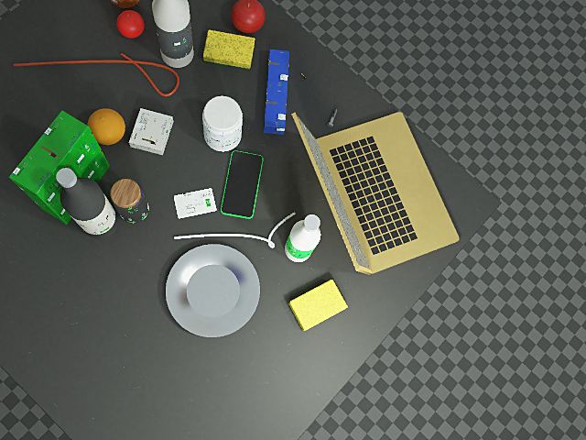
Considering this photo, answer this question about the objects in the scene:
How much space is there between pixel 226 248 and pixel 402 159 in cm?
46.1

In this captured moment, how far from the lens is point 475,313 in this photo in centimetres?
218.3

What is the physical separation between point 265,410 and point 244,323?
0.602ft

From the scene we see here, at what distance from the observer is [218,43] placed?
1.429 metres

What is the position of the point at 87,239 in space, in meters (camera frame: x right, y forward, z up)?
(-0.442, 1.304, -0.042)

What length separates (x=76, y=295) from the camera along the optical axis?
50.05 inches

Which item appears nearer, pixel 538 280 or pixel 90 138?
pixel 90 138

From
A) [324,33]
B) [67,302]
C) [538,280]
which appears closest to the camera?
[67,302]

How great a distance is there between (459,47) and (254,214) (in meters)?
1.512

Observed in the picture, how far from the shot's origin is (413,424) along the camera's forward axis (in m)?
2.058

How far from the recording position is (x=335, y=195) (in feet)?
4.193

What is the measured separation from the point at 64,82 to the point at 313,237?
2.286 ft

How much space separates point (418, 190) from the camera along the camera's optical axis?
1.402 meters

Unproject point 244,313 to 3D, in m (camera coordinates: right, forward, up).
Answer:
(-0.104, 1.285, -0.199)

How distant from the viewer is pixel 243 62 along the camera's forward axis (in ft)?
4.667

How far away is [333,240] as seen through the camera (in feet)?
4.465

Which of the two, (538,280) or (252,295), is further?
(538,280)
